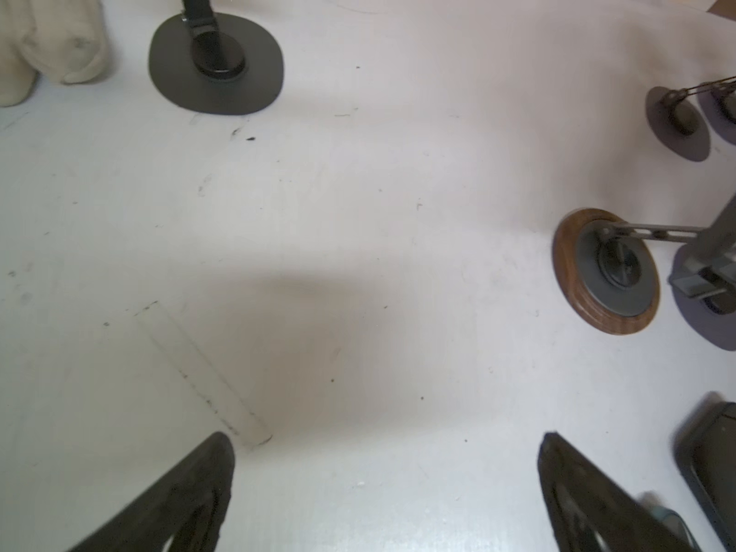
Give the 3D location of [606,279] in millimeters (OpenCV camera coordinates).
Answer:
(172, 2, 211)

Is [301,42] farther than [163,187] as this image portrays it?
Yes

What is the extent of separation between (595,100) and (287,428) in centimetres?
36.6

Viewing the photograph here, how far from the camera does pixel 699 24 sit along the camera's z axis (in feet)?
1.174

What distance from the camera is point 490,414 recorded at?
18.0cm

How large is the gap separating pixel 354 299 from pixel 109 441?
0.129m

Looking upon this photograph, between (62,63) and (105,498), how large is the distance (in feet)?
0.681

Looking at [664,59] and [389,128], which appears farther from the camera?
[664,59]

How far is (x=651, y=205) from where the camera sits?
255 mm

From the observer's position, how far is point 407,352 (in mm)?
182

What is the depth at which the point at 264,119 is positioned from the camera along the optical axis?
0.209 meters

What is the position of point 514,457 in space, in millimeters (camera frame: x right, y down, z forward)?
(87, 100, 176)

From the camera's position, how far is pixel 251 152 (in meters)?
0.200

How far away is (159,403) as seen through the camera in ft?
0.509

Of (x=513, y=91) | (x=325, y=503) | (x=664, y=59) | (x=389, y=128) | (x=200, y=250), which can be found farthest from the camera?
(x=664, y=59)

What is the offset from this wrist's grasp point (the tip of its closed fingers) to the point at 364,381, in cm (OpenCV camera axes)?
(-0.8, 0.5, 7.8)

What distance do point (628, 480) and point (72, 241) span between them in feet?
1.129

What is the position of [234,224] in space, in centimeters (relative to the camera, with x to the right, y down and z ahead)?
(-7.7, -2.8, 18.6)

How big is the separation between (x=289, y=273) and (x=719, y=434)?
1.008 ft

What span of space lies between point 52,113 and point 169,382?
0.159 m

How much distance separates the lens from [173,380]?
0.159 m

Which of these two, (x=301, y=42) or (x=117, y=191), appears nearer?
(x=117, y=191)

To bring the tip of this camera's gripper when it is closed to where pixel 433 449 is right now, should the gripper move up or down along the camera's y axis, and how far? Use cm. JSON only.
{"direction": "down", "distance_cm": 4.0}

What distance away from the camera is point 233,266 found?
17.9 centimetres

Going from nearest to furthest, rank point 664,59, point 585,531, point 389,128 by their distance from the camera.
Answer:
point 585,531
point 389,128
point 664,59

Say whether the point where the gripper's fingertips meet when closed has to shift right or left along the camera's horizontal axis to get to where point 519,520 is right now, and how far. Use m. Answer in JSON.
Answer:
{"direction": "right", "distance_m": 0.079}

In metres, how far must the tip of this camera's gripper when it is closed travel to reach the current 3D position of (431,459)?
0.090
